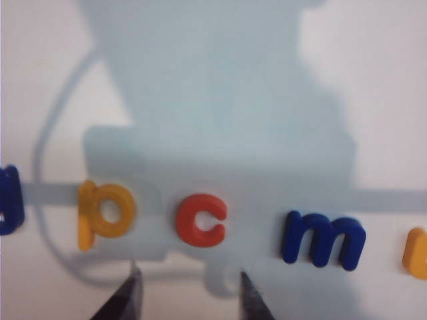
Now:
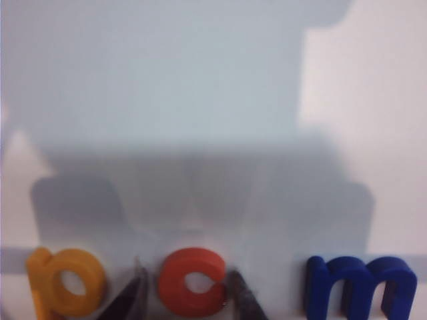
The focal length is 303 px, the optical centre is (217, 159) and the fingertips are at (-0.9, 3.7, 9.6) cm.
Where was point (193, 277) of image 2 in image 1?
[202, 214]
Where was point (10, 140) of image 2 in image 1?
[71, 99]
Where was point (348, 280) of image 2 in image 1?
[316, 230]
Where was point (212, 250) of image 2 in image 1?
[218, 197]
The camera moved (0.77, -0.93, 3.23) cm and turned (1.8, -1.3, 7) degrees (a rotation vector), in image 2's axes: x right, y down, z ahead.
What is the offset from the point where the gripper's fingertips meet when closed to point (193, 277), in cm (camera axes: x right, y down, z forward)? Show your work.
Same point in image 1: (202, 214)
Lens distortion: small
With the camera's turn undone = (202, 214) rotated by (-1.8, 1.3, -7) degrees = (216, 225)
Disparity in y = 225 - 277 = -52 px
Pixels from centre = 225 - 159 = 66 px
Depth = (focal length · move down - pixels from centre · move ahead) / disparity = (303 · (-0.93) - 66 · 3.23) / (-52) = (-281.79 - 213.18) / (-52) = -494.97 / (-52) = 9.5 cm
Right of the camera = (x - centre x) · depth / focal length = (193 - 217) · 9.5 / 303 = -0.8 cm
Down from the camera = (y - centre y) · depth / focal length = (277 - 159) · 9.5 / 303 = 3.7 cm
From the fingertips = (right, down, depth) - fingertips = (-0.8, 3.7, 9.5) - (-0.9, 3.7, 9.6) = (0.1, 0.0, -0.1) cm
Between the fingers? yes
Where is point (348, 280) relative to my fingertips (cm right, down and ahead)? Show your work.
Same point in image 1: (316, 230)
Lens distortion: small
With the camera's turn undone = (316, 230) rotated by (-1.8, 1.3, -7) degrees = (333, 227)
Disparity in y = 227 - 280 = -53 px
Pixels from centre = 227 - 159 = 68 px
Depth = (focal length · move down - pixels from centre · move ahead) / disparity = (303 · (-0.93) - 68 · 3.23) / (-53) = (-281.79 - 219.64) / (-53) = -501.43 / (-53) = 9.5 cm
Right of the camera = (x - centre x) · depth / focal length = (348 - 217) · 9.5 / 303 = 4.1 cm
Down from the camera = (y - centre y) · depth / focal length = (280 - 159) · 9.5 / 303 = 3.8 cm
From the fingertips = (right, down, depth) - fingertips = (4.1, 3.8, 9.5) - (-0.9, 3.7, 9.6) = (5.0, 0.1, -0.1) cm
Between the fingers? maybe
